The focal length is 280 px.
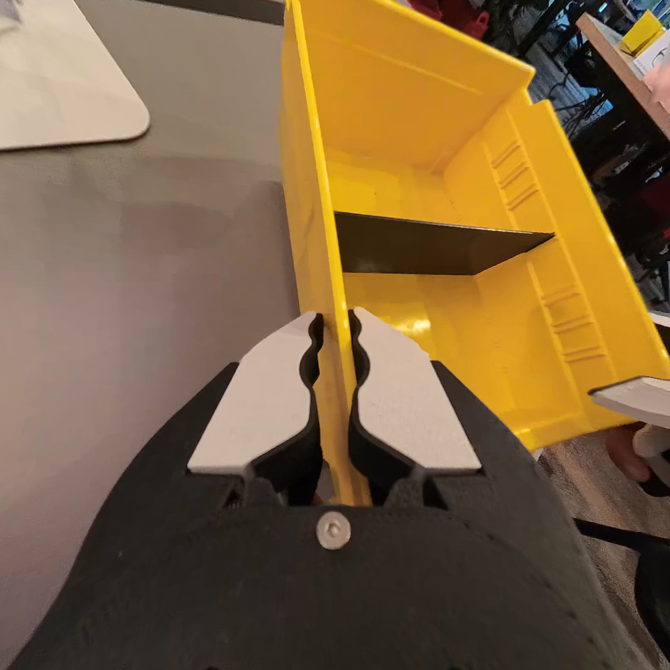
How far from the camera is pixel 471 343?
0.247 m

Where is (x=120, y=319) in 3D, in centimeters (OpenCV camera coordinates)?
(-12.9, -0.9, 16.9)

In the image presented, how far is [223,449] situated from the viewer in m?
0.066

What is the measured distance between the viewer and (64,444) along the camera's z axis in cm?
14.1

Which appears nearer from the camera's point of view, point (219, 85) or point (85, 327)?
point (85, 327)

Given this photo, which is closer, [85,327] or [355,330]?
[355,330]

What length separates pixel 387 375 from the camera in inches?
3.47

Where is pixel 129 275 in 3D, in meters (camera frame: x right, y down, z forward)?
(-0.132, -0.038, 0.180)

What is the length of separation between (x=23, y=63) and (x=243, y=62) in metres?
0.184

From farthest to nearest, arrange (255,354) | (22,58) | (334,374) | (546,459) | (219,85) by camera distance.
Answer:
(546,459) > (219,85) > (22,58) > (334,374) > (255,354)

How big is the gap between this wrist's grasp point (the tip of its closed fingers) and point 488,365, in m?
0.172

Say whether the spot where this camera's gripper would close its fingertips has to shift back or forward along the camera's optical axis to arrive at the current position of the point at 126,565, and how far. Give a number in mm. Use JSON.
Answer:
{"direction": "back", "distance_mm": 95}

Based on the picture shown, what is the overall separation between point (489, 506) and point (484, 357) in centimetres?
21.6

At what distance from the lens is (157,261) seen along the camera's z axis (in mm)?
190

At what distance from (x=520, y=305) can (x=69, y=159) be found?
0.351 meters

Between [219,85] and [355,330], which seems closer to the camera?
[355,330]

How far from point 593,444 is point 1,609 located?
206.9 cm

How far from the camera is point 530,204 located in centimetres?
23.2

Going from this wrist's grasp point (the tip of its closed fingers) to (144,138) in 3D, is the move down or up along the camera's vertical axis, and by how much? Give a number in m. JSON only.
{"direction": "up", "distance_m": 0.142}

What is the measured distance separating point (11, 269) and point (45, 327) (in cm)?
3.9

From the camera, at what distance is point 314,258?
14.3 centimetres

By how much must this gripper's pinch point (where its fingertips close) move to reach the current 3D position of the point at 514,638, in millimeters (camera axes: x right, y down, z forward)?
(24, 52, -105)

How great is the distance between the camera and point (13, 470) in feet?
0.429

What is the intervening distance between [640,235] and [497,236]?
80.44 inches

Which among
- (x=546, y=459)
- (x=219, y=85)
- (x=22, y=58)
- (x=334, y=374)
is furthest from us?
(x=546, y=459)

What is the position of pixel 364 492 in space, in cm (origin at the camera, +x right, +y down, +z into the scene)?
(1.2, 6.2, 11.0)

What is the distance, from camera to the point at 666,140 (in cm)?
106.2
